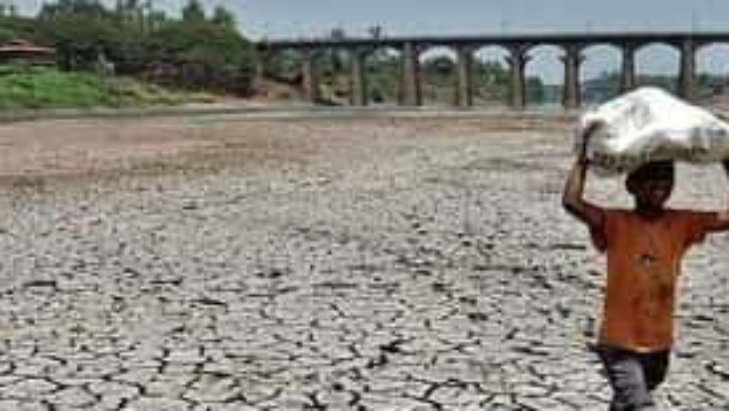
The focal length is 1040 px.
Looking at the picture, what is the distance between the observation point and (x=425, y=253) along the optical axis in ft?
33.8

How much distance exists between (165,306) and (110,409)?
96.8 inches

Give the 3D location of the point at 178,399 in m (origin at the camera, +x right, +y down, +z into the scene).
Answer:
(-1.01, 1.06, 5.66)

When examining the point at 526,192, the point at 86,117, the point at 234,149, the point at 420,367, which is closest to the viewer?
the point at 420,367

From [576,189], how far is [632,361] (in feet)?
2.06

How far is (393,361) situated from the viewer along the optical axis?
20.9 ft

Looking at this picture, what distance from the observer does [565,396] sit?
18.5 feet

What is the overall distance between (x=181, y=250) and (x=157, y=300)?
2.50 meters

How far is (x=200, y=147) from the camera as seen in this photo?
2841cm

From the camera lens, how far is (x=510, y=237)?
37.2 feet

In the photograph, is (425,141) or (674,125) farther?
(425,141)

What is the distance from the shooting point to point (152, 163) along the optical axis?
74.4 feet

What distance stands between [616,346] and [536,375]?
247cm

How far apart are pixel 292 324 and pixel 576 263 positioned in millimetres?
3445

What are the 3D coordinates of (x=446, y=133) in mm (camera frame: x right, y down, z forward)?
(2753, -2376, 34990)

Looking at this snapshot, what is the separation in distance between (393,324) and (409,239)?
13.0 feet

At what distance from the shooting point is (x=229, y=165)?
21609mm

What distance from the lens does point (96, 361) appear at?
20.9 feet

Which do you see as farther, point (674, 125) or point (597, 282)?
point (597, 282)

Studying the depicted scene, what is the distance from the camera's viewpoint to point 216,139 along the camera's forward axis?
32.5 m

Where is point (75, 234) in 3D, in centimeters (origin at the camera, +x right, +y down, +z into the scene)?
(-322, 33, 1169)

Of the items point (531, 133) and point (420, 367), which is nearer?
point (420, 367)

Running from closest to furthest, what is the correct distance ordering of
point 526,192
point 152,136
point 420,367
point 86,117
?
point 420,367 → point 526,192 → point 152,136 → point 86,117
